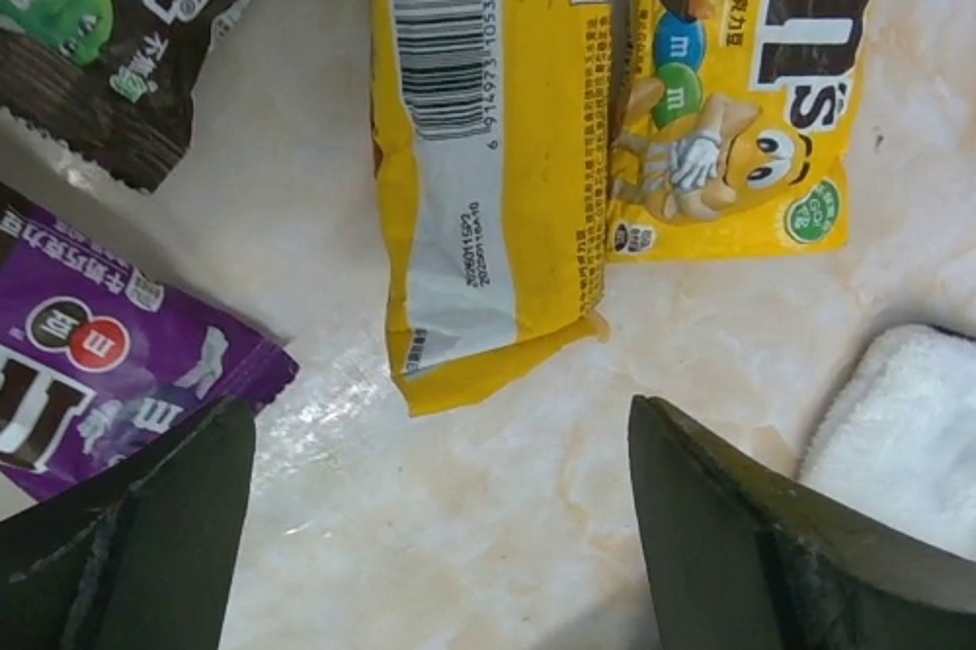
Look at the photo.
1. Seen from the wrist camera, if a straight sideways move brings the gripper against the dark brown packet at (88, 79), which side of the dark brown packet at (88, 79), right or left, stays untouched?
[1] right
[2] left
[2]
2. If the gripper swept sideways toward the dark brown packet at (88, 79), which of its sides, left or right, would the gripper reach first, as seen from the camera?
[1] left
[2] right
[2]
